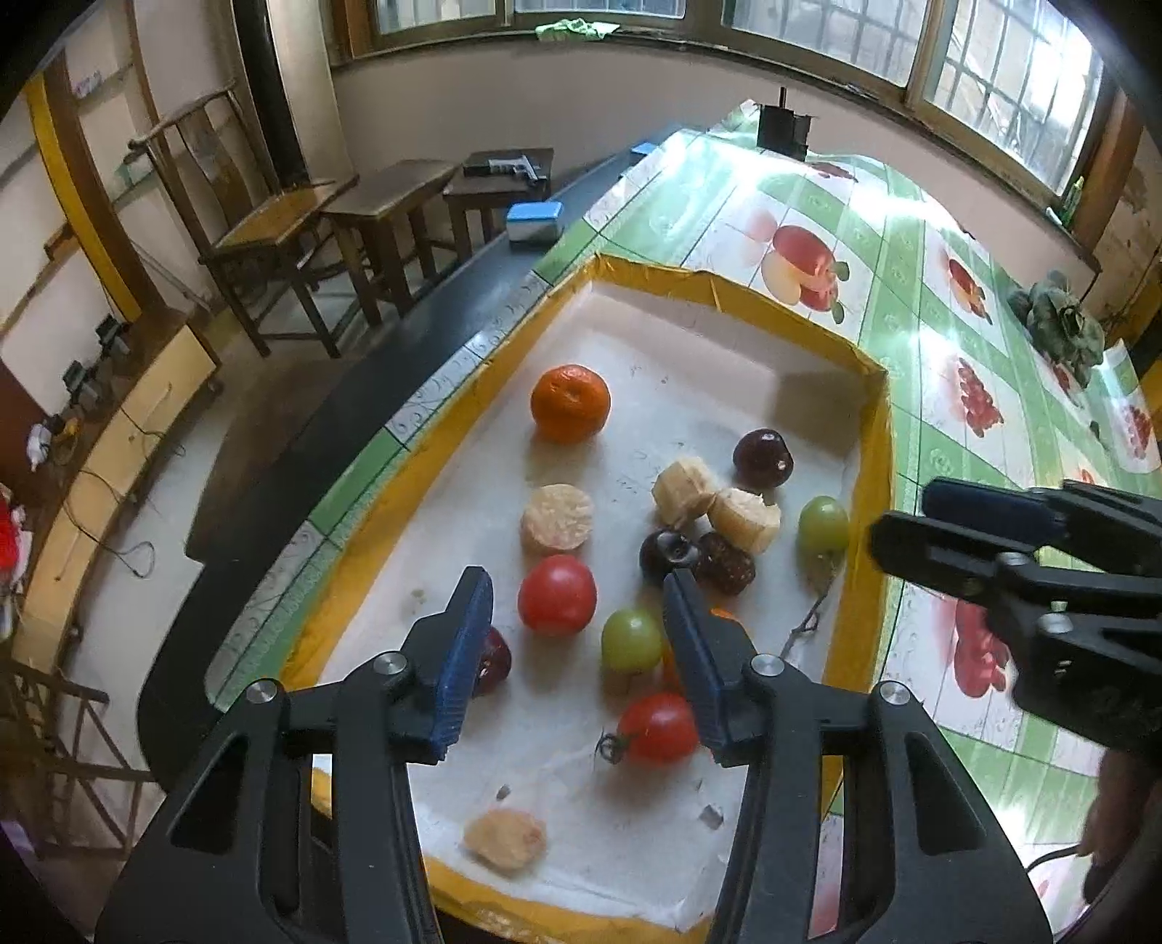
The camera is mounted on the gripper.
Q1. Suppose someone exchanges the positions of the tangerine located at (571, 394) and the dark fruit located at (764, 463); where would the dark fruit located at (764, 463) sit relative to the tangerine located at (571, 394) in the photo, left or right?
Options: left | right
A1. left

Q2. To drag the dark fruit located at (764, 463) toward the centre of the photo, which way should it be pulled, right or left?
Options: left | right
A2. left

